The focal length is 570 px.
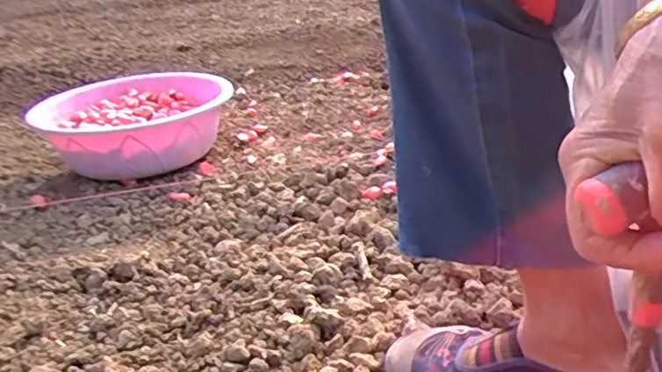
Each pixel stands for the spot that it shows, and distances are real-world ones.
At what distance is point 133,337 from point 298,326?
19.3cm

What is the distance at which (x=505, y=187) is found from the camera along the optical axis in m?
0.419

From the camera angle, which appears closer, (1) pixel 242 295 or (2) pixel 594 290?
(2) pixel 594 290

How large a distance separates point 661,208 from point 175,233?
73.9cm

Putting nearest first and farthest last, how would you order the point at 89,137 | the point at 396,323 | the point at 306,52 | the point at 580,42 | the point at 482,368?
the point at 580,42 → the point at 482,368 → the point at 396,323 → the point at 89,137 → the point at 306,52

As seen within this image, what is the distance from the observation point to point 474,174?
435 millimetres

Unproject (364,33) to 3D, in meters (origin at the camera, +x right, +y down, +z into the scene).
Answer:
(0.108, -0.487, 1.821)

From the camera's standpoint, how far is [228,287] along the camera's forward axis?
717 mm

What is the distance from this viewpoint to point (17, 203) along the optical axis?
40.03 inches

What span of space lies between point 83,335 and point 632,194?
61.5 cm

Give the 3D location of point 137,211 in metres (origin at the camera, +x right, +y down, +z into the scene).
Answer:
(-0.316, 0.041, 0.932)

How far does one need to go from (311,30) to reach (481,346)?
149.8cm

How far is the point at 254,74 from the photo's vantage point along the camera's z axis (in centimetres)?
171.7

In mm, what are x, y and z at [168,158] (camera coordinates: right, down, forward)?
(-307, -52, 1076)

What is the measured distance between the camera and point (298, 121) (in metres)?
1.326

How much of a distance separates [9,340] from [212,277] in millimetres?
238

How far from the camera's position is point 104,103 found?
4.086 ft

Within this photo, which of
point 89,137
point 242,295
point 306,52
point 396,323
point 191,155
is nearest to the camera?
point 396,323

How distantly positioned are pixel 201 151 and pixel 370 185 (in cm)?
39.6

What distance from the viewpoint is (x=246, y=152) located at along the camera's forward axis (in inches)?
46.14

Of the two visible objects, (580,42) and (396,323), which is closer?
(580,42)

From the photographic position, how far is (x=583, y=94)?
379 millimetres

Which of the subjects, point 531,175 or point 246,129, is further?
point 246,129
